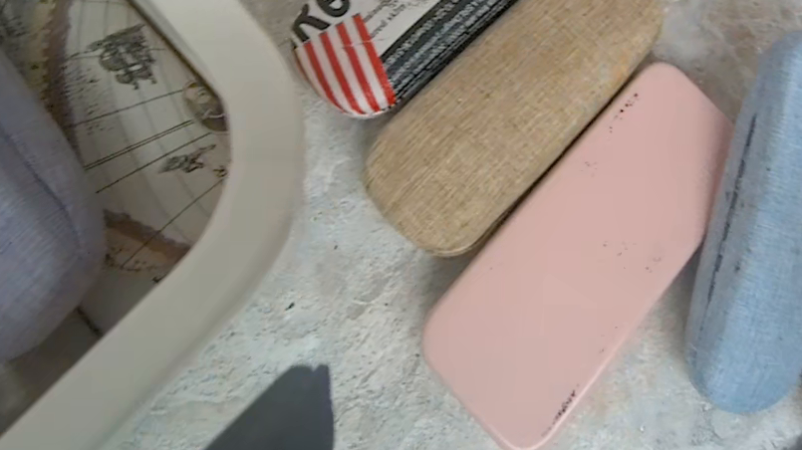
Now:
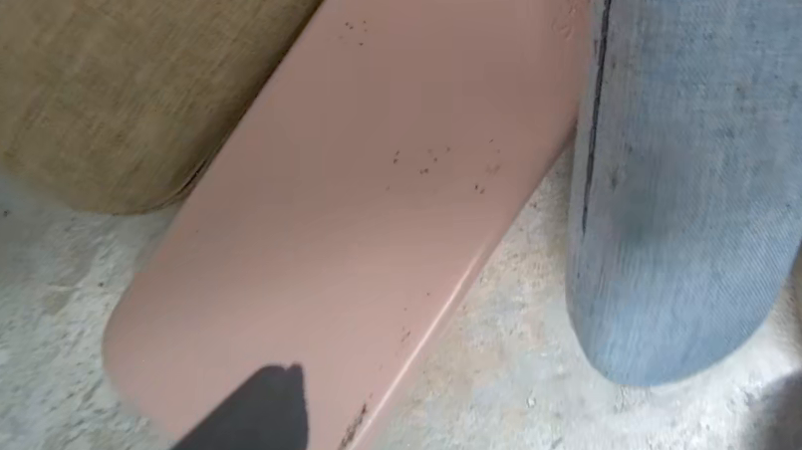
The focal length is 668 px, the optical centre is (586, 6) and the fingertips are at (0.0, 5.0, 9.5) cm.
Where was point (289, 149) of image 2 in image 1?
[550, 228]
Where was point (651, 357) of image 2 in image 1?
[738, 385]
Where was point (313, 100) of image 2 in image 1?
[566, 201]
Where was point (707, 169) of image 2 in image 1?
[784, 270]
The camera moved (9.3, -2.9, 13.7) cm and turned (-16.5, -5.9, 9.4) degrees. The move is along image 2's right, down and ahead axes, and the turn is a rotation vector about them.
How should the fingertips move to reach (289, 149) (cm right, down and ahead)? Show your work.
Match in image 1: (550, 228)
Lens distortion: small
Corrected for the turn = (550, 228) rotated by (16.5, 5.9, -9.4) degrees = (639, 26)
Disparity in x = 639 - 289 = 350 px
Pixels from centre = 639 - 586 = 53 px
Depth = (focal length * move right - pixels from centre * move ahead) / disparity = (668 * 9.3 - 53 * 13.7) / 350 = (6212.4 - 726.1) / 350 = 5486.3 / 350 = 15.7 cm
Right of the camera ≈ -7.0 cm
Down from the camera ≈ 3.1 cm
Offset = (right, down, depth) - fingertips = (-7.0, 3.1, 15.7) - (0.0, 5.0, 9.5) = (-7.0, -1.9, 6.2) cm
Between the fingers? no
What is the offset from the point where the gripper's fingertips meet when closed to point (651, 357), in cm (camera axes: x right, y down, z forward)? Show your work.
Match in image 1: (738, 385)
Lens distortion: small
Corrected for the turn = (738, 385) rotated by (16.5, 5.9, -9.4) degrees = (833, 137)
Disparity in y = 137 - 357 = -220 px
Pixels from centre = 137 - 6 = 131 px
Depth = (focal length * move down - pixels from centre * move ahead) / disparity = (668 * (-2.9) - 131 * 13.7) / (-220) = (-1937.2 - 1794.7) / (-220) = -3731.9 / (-220) = 17.0 cm
Right of the camera ≈ 1.7 cm
Down from the camera ≈ 8.4 cm
Offset = (right, down, depth) - fingertips = (1.7, 8.4, 17.0) - (0.0, 5.0, 9.5) = (1.7, 3.4, 7.5) cm
Between the fingers? no
